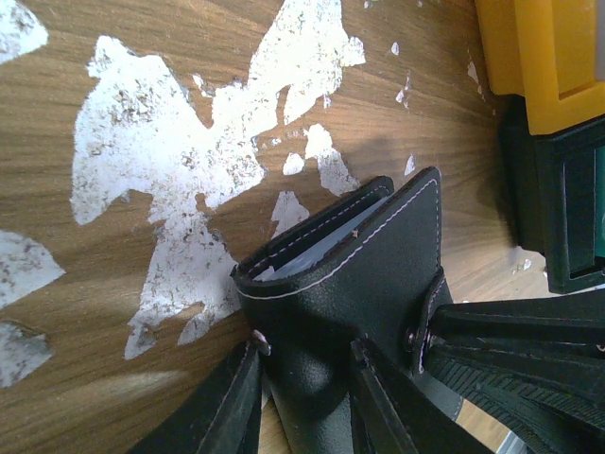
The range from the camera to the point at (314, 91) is 4.1 inches.
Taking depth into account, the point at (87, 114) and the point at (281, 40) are 2.0 inches apart.
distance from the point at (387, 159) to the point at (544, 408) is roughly 3.7 inches
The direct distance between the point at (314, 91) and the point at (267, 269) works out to 2.0 inches.
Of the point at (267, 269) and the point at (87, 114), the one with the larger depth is the point at (267, 269).
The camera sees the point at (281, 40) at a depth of 3.7 inches.
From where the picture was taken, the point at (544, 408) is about 4.5 inches away.
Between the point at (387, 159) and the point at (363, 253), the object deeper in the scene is the point at (387, 159).
